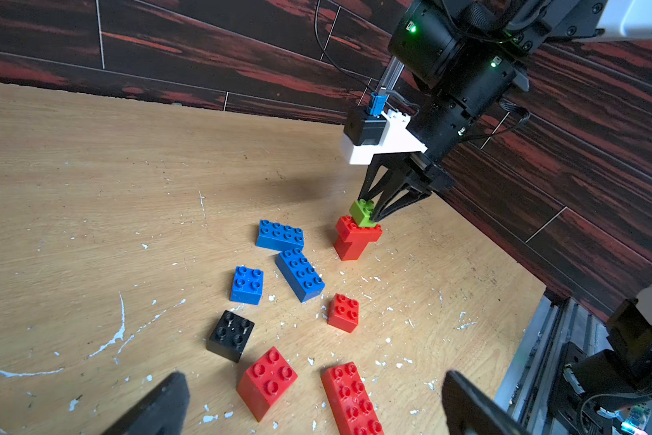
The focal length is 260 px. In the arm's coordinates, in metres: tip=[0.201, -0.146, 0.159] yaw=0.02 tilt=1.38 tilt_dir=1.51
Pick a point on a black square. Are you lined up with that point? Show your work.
Black square: pixel (228, 338)
Where the gripper would land if it went straight down: below the image
Gap right in the image ≈ -0.023 m
Gap up in the image ≈ 0.083 m
Image right, in the arm's axes = (cos(yaw), sin(yaw)) = (cos(0.02), sin(0.02)) = (1.000, 0.020)
Image up, in the arm's axes = (-sin(yaw), cos(yaw)) = (-0.020, 1.000)
Move = gap right · image right + gap up · image up = -0.023 · (1.000, 0.020) + 0.083 · (-0.020, 1.000) = (-0.025, 0.083) m
Goal = tip + move = (0.201, -0.146) + (-0.025, 0.083) = (0.176, -0.063) m
Distance to move = √((-0.025)² + 0.083²) = 0.087 m
Lined up (within 0.02 m)? 0.087 ≥ 0.02, so no
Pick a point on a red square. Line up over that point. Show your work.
Red square: pixel (345, 307)
Where the gripper would land if it went straight down: below the image
Gap right in the image ≈ 0.100 m
Gap up in the image ≈ 0.145 m
Image right, in the arm's axes = (cos(yaw), sin(yaw)) = (cos(0.02), sin(0.02)) = (1.000, 0.020)
Image up, in the arm's axes = (-sin(yaw), cos(yaw)) = (-0.020, 1.000)
Move = gap right · image right + gap up · image up = 0.100 · (1.000, 0.020) + 0.145 · (-0.020, 1.000) = (0.097, 0.147) m
Goal = tip + move = (0.201, -0.146) + (0.097, 0.147) = (0.298, 0.001) m
Distance to move = √(0.097² + 0.147²) = 0.176 m
Lined up already (within 0.02 m)? 0.176 ≥ 0.02, so no
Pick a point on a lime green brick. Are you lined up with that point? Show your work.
Lime green brick: pixel (363, 207)
Where the gripper would land if it went straight down: below the image
Gap right in the image ≈ 0.106 m
Gap up in the image ≈ 0.249 m
Image right, in the arm's axes = (cos(yaw), sin(yaw)) = (cos(0.02), sin(0.02)) = (1.000, 0.020)
Image up, in the arm's axes = (-sin(yaw), cos(yaw)) = (-0.020, 1.000)
Move = gap right · image right + gap up · image up = 0.106 · (1.000, 0.020) + 0.249 · (-0.020, 1.000) = (0.101, 0.251) m
Goal = tip + move = (0.201, -0.146) + (0.101, 0.251) = (0.302, 0.105) m
Distance to move = √(0.101² + 0.251²) = 0.271 m
Lined up (within 0.02 m)? 0.271 ≥ 0.02, so no
